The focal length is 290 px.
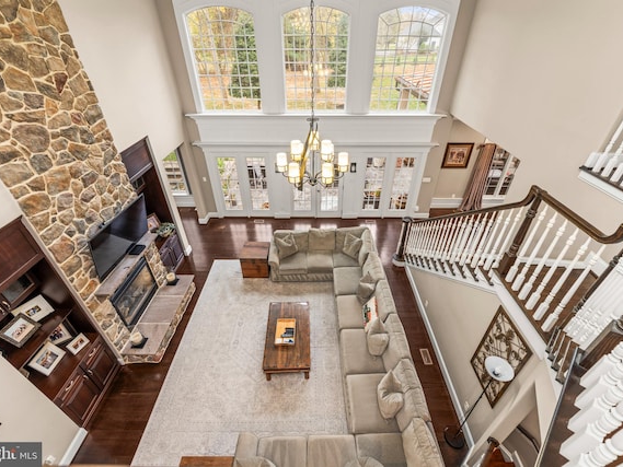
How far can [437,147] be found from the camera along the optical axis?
713 centimetres

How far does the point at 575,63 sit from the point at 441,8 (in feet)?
10.6

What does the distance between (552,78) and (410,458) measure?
16.3 ft

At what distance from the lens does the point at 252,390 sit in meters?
4.35

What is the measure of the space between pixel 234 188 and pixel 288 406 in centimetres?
564

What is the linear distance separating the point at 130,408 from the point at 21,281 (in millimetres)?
2225

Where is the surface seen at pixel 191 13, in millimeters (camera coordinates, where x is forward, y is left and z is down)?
(5894, 2428, -4444)

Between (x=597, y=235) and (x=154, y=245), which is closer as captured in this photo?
(x=597, y=235)

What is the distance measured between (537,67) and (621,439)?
187 inches

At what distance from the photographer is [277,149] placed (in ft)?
23.4

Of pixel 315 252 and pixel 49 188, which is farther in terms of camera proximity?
pixel 315 252

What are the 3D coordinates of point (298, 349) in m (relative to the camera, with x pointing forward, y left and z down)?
(4.53, 0.20, 1.81)

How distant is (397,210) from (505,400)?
5.61m

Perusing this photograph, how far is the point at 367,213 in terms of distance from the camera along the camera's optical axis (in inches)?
322

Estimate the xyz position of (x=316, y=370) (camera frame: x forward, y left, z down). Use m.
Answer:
(4.60, -0.09, 2.17)

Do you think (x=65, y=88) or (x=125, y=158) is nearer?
(x=65, y=88)

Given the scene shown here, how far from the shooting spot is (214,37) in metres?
6.14

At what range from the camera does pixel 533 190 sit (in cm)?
266

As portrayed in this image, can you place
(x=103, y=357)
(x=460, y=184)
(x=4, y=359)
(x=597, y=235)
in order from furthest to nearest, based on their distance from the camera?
(x=460, y=184) > (x=103, y=357) > (x=4, y=359) > (x=597, y=235)

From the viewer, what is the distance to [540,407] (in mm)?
2449

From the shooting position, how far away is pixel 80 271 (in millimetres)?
3829

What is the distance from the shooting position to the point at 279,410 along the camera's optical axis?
13.5ft

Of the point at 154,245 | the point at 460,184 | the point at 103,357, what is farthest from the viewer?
the point at 460,184
